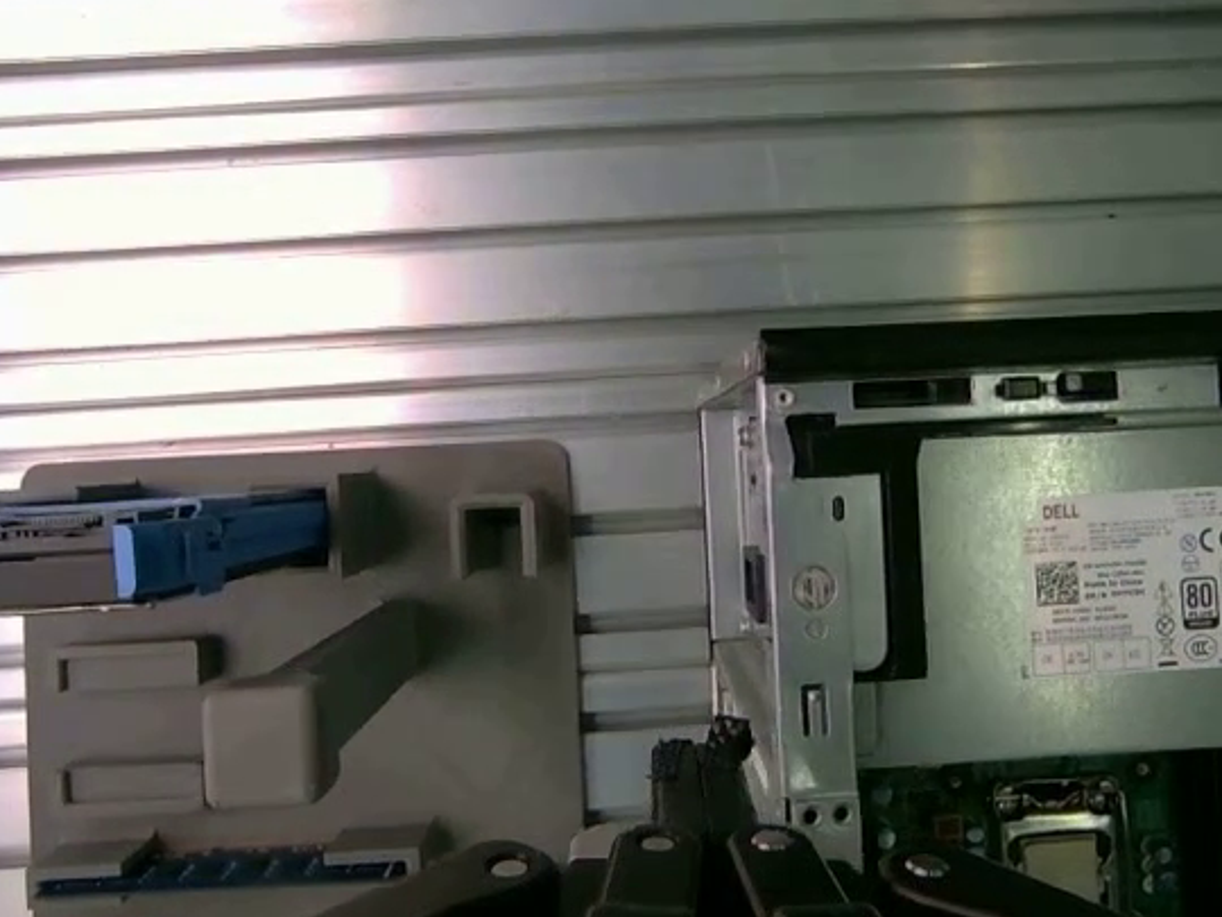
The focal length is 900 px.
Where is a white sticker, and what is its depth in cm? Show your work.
Position in the image: (1177, 576)
Edge pixels: (1179, 489), (1190, 668)
Size in the image = √((1190 − 1179)² + (668 − 489)²) = 179 px
Physical size ≈ 4.2 cm
Depth = focal length × physical size ÷ size in the image = 900 × 4.2 ÷ 179 = 21.1 cm
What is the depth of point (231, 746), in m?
0.21
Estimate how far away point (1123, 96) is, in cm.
37.1
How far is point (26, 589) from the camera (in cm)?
20.5
